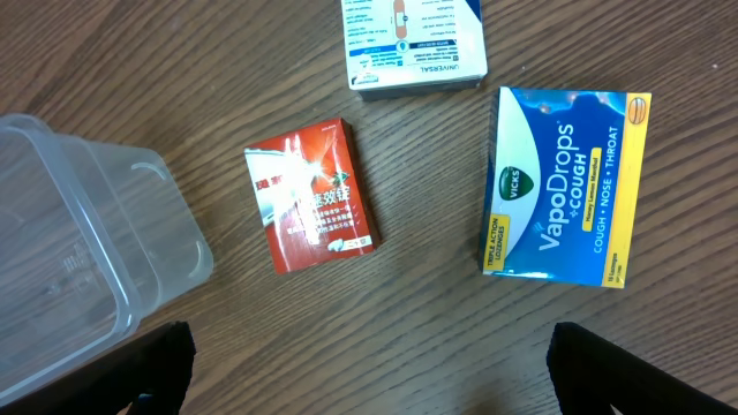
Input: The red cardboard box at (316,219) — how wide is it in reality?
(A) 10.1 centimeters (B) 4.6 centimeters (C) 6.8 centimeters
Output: (C) 6.8 centimeters
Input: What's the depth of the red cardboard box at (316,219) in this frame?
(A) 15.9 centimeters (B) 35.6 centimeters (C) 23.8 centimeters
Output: (C) 23.8 centimeters
